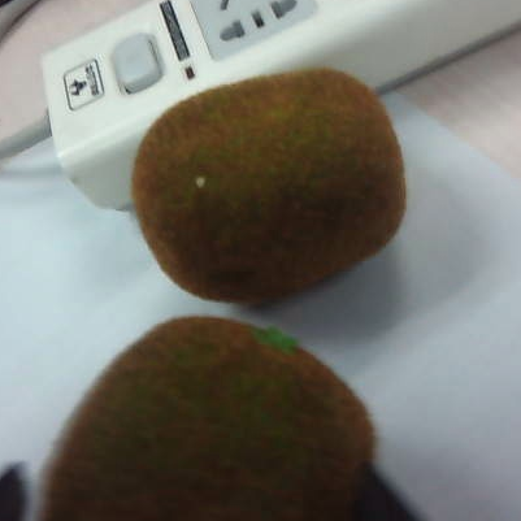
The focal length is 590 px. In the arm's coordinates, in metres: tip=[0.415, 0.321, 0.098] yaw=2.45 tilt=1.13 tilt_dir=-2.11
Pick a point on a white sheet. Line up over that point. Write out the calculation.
White sheet: pixel (495, 337)
Where the gripper would land: (192, 468)
Error right in the image ≈ 0.056 m
Error up in the image ≈ 0.040 m
Image right, in the arm's axes = (cos(yaw), sin(yaw)) = (cos(2.45), sin(2.45)) = (-0.770, 0.638)
Image up, in the arm's axes = (-sin(yaw), cos(yaw)) = (-0.638, -0.770)
Move = error right × image right + error up × image up = 0.056 × (-0.770, 0.638) + 0.040 × (-0.638, -0.770) = (-0.069, 0.005) m
Goal = tip + move = (0.415, 0.321) + (-0.069, 0.005) = (0.346, 0.326) m
Length of the move = √((-0.069)² + 0.005²) = 0.069 m
Lined up to begin with (within 0.02 m)? 0.069 ≥ 0.02, so no
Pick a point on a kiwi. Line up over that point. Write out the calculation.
Kiwi: pixel (216, 441)
Where the gripper would land: (192, 468)
Error right in the image ≈ 0.007 m
Error up in the image ≈ 0.002 m
Image right, in the arm's axes = (cos(yaw), sin(yaw)) = (cos(2.45), sin(2.45)) = (-0.770, 0.638)
Image up, in the arm's axes = (-sin(yaw), cos(yaw)) = (-0.638, -0.770)
Move = error right × image right + error up × image up = 0.007 × (-0.770, 0.638) + 0.002 × (-0.638, -0.770) = (-0.007, 0.003) m
Goal = tip + move = (0.415, 0.321) + (-0.007, 0.003) = (0.408, 0.324) m
Length of the move = √((-0.007)² + 0.003²) = 0.008 m
Lined up to begin with (within 0.02 m)? 0.008 < 0.02, so yes
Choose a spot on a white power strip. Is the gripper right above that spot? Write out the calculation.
White power strip: pixel (377, 5)
Where the gripper would land: (192, 468)
Error right in the image ≈ 0.039 m
Error up in the image ≈ 0.125 m
Image right, in the arm's axes = (cos(yaw), sin(yaw)) = (cos(2.45), sin(2.45)) = (-0.770, 0.638)
Image up, in the arm's axes = (-sin(yaw), cos(yaw)) = (-0.638, -0.770)
Move = error right × image right + error up × image up = 0.039 × (-0.770, 0.638) + 0.125 × (-0.638, -0.770) = (-0.110, -0.071) m
Goal = tip + move = (0.415, 0.321) + (-0.110, -0.071) = (0.305, 0.250) m
Length of the move = √((-0.110)² + (-0.071)²) = 0.131 m
Lined up (within 0.02 m)? 0.131 ≥ 0.02, so no
